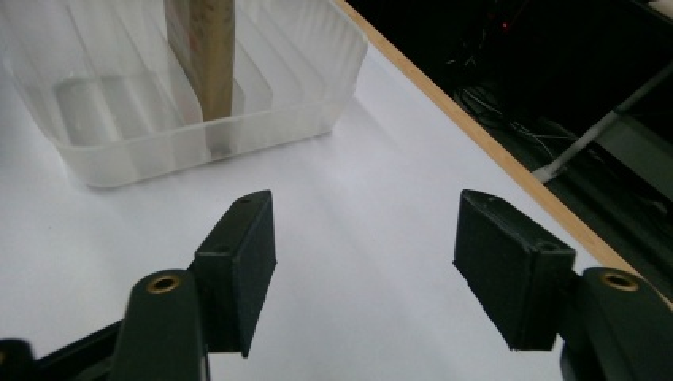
Guess how far the spot at pixel (635,140) is from the lens. (Unit: centimetres)
Approximately 137 cm
Tell me if the spot at pixel (173,159) is beyond 50 cm from the camera. Return a boolean.
False
How far back from the lens is the spot at pixel (103,146)? (Unit: centimetres)
Approximately 20 cm
